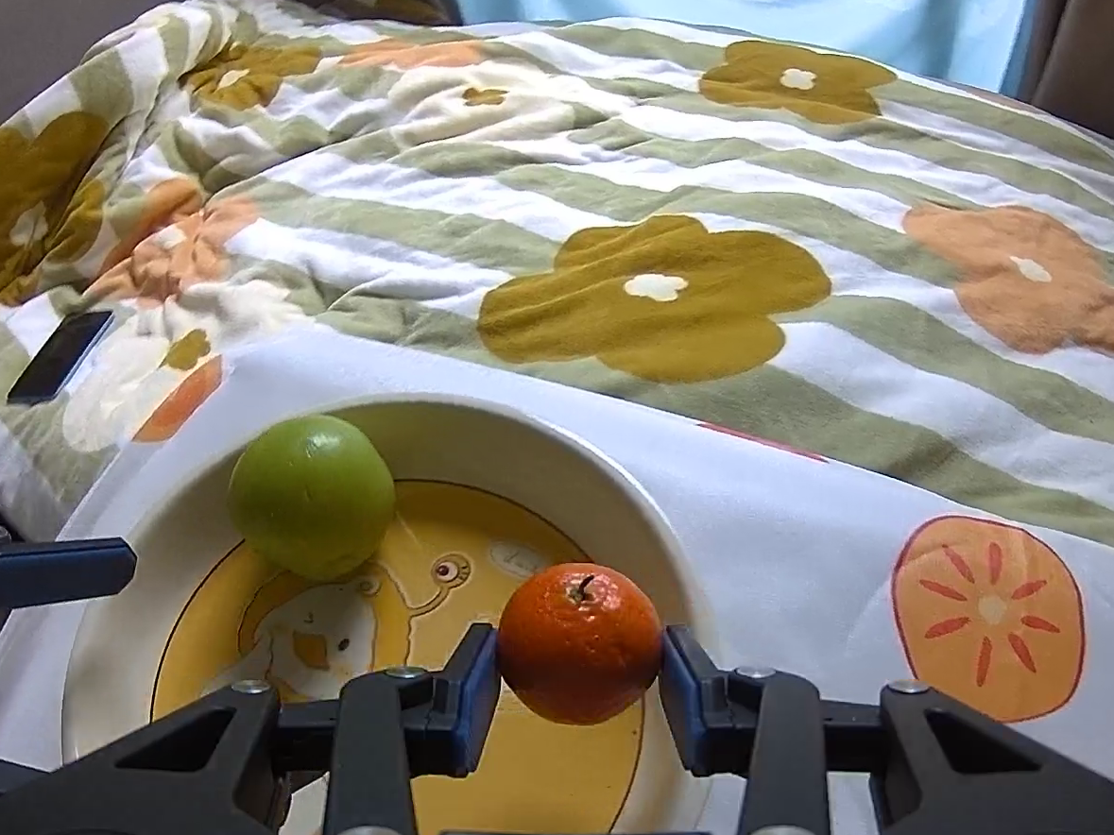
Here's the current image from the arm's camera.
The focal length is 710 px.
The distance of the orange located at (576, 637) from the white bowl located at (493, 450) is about 5 in.
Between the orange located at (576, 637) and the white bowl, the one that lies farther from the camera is the white bowl.
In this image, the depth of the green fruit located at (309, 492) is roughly 8 in.
